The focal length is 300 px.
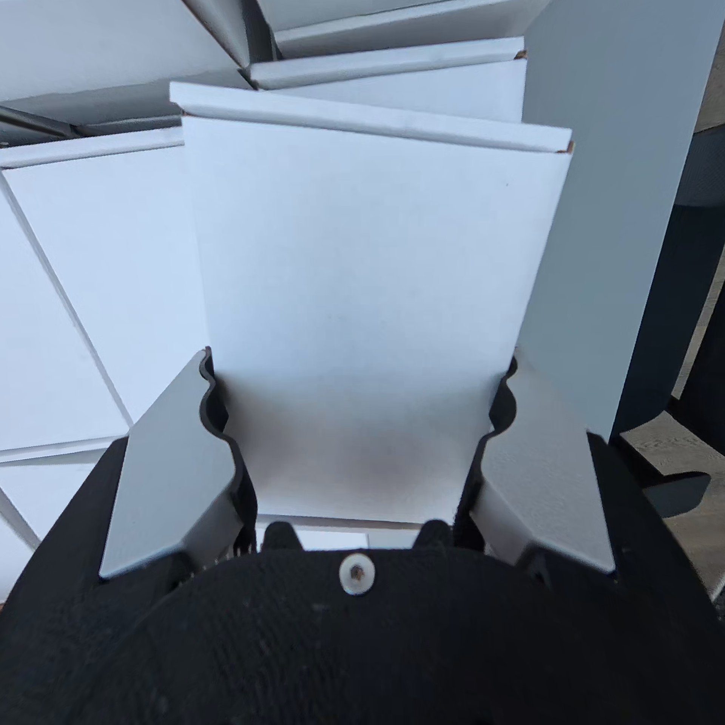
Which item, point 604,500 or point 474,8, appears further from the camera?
point 474,8

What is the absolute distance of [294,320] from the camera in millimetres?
101

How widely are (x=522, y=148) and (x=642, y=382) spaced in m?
0.801

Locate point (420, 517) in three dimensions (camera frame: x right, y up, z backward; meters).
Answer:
(0.027, -0.072, -0.141)

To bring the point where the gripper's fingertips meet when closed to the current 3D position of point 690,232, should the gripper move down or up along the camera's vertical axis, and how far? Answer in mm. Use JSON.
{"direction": "up", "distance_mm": 206}

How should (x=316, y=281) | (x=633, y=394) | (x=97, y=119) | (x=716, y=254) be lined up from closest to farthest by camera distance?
1. (x=316, y=281)
2. (x=97, y=119)
3. (x=716, y=254)
4. (x=633, y=394)

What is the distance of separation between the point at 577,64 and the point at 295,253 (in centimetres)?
37.6

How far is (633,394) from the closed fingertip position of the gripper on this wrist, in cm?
77.8

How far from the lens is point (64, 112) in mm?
137

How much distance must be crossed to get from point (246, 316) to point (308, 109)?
6.0 cm

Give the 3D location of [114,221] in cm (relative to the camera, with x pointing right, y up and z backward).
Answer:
(-11.1, 6.3, -13.6)

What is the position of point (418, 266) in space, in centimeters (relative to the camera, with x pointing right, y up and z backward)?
(1.7, 2.9, -9.4)

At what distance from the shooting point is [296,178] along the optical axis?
0.275ft

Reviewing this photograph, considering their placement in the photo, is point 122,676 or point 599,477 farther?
point 599,477

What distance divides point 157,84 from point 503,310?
0.516 ft

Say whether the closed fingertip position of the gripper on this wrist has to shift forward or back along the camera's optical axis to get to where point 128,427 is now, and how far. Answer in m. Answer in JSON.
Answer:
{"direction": "forward", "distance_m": 0.031}

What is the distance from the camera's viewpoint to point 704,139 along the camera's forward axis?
320 mm

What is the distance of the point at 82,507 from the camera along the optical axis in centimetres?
6.4

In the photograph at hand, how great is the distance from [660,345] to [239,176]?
83.2cm

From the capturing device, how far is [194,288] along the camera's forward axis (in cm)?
14.9

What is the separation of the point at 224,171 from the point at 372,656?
0.109 metres

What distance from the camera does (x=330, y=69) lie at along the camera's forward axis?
116 mm

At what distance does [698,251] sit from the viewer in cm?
53.4

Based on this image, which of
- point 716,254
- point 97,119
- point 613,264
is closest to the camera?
point 97,119

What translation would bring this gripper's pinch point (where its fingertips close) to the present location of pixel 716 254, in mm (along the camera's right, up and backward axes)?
(639, 181, -395)

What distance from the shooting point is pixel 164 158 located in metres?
0.127
